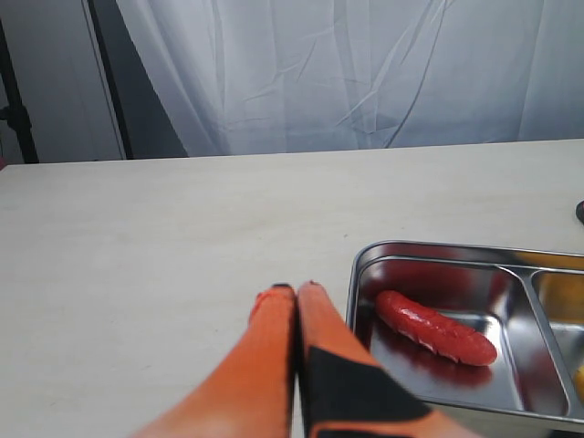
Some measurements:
The side offset from the fingertips to the sausage at (451,339) works out to 11.8 centimeters to the right.
For the arm to point straight at the sausage at (451,339), its up/down shift in the gripper's own frame is 14.4 centimeters down.
